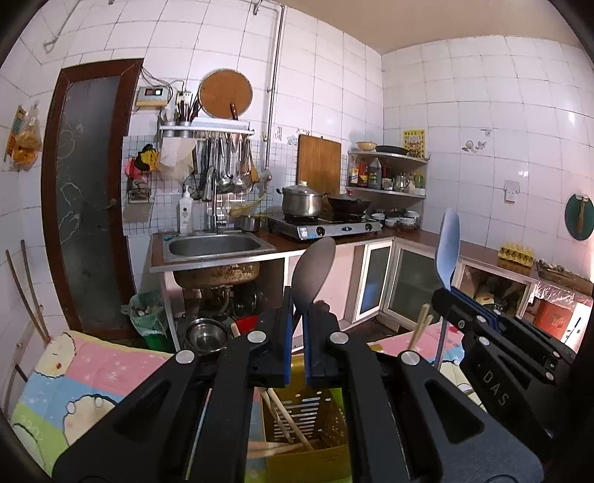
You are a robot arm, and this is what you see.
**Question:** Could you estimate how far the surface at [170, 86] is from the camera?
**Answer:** 100.4cm.

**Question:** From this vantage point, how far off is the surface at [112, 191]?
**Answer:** 100.3cm.

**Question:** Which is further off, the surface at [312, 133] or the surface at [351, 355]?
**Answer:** The surface at [312, 133].

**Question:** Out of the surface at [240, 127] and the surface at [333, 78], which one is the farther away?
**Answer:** The surface at [333, 78].

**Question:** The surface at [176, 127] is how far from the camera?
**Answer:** 104.8cm.

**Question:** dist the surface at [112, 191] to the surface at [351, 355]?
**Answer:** 147.5cm.

